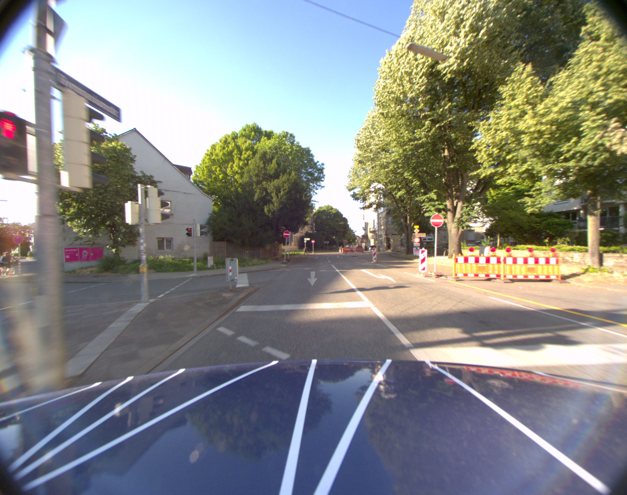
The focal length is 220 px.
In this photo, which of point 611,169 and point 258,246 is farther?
point 258,246

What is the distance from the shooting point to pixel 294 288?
882 cm

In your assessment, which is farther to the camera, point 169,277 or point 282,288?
point 169,277

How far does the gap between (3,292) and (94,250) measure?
7024mm

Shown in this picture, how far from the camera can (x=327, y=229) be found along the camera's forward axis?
79.4 meters

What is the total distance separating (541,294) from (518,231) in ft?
85.5

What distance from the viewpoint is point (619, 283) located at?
8.02 m

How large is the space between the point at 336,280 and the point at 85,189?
9.09 m

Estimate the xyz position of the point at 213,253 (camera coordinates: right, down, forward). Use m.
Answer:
(-10.17, 0.41, 22.24)

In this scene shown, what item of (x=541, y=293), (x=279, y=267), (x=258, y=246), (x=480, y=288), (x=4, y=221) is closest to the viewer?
(x=541, y=293)

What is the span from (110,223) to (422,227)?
3458 centimetres

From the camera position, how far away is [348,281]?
997cm

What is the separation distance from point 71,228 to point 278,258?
52.2 feet

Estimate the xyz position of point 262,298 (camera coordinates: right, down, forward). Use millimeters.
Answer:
(-1724, 1601, 7325)

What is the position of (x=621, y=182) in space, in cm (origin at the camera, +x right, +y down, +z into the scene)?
(1069, -236, 767)

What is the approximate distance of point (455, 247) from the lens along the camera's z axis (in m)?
18.1

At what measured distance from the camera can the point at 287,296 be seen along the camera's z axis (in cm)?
744

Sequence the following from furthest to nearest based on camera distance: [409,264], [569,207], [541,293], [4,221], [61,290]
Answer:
[4,221] > [569,207] > [409,264] > [61,290] > [541,293]

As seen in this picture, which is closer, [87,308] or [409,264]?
[87,308]

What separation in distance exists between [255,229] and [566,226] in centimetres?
3159

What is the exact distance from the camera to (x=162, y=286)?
1057cm

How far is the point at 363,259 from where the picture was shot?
24.1 meters

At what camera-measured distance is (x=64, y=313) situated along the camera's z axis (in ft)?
19.9
